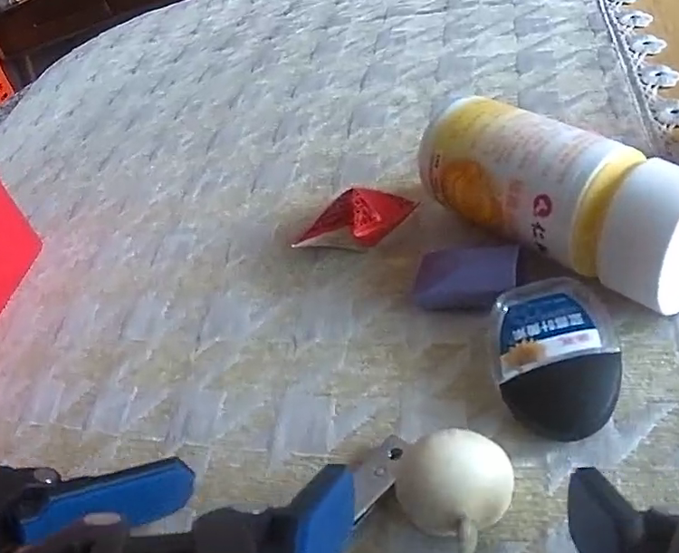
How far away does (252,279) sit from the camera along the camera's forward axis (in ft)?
0.918

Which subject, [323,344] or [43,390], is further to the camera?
[43,390]

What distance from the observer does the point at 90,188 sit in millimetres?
399

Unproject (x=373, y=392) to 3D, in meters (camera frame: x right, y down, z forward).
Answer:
(0.011, 0.038, 0.218)

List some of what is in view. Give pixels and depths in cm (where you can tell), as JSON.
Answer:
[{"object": "red packet", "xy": [358, 219], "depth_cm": 25.0}, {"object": "yellow-and-white bottle", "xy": [571, 199], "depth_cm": 19.5}, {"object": "purple block", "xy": [467, 276], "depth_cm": 22.0}, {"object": "black-and-clear oval case", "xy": [553, 363]}]

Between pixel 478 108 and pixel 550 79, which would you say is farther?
pixel 550 79

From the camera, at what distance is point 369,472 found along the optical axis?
19.3 centimetres

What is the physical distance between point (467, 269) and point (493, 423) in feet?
0.176

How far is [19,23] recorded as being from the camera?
2047 mm

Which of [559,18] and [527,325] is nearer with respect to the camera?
[527,325]

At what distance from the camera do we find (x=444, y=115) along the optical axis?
239mm

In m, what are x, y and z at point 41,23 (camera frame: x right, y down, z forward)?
(-1.043, -0.854, 2.026)

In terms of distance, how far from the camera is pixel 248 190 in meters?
0.331

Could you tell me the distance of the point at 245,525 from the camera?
88 mm

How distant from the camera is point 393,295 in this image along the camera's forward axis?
0.808 feet

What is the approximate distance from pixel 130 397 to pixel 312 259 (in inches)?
3.62

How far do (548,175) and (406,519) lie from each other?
0.368ft

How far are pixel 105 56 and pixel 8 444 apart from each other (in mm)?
400
